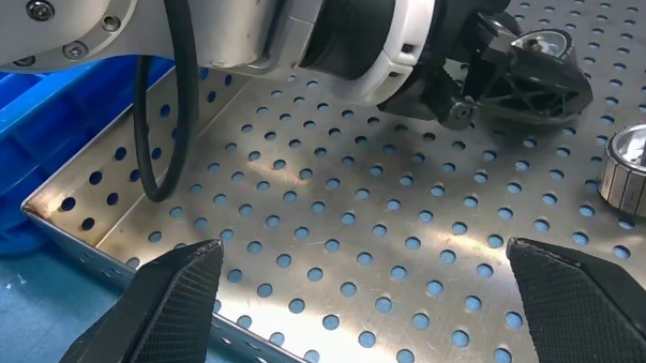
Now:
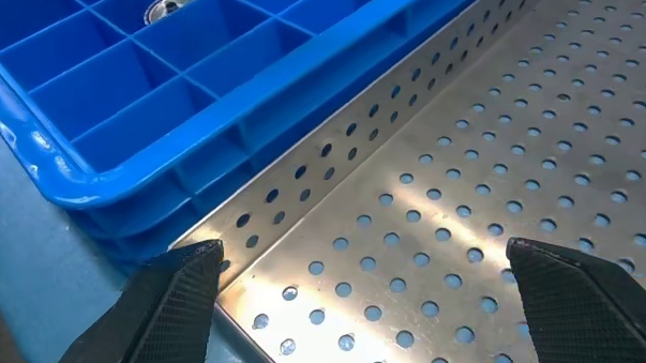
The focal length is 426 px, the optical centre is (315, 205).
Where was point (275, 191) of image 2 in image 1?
[122, 149]
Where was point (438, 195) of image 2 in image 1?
[276, 136]
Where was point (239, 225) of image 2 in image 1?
[92, 182]
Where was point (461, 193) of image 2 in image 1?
[294, 131]
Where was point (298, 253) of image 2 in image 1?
[160, 205]
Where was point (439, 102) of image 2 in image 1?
hidden
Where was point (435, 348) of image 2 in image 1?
[282, 249]
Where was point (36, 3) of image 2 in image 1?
out of view
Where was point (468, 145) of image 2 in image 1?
[298, 93]
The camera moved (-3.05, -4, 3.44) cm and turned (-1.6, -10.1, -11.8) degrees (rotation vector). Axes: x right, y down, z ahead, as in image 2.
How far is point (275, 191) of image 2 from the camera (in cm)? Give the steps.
Match in image 1: (122, 149)
Lens distortion: small
With the camera's turn undone = (122, 149) rotated by (1.6, 10.1, 11.8) degrees = (221, 112)
Disparity in y = 112 - 191 = -79 px
Pixels from centre = 112 - 205 = -93 px
Depth = (focal length * move down - pixels from centre * move ahead) / disparity = (426 * (-4) - (-93) * 3.44) / (-79) = (-1704 - (-319.92)) / (-79) = -1384.08 / (-79) = 17.5 cm
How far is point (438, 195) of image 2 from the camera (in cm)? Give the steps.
Match in image 1: (276, 136)
Lens distortion: small
With the camera's turn undone = (276, 136) rotated by (1.6, 10.1, 11.8) degrees = (367, 125)
Disparity in x = 367 - 438 = -71 px
Pixels from centre = 367 - 315 = 52 px
Depth = (focal length * move right - pixels from centre * move ahead) / disparity = (426 * (-3.05) - 52 * 3.44) / (-71) = (-1299.3 - 178.88) / (-71) = -1478.18 / (-71) = 20.8 cm
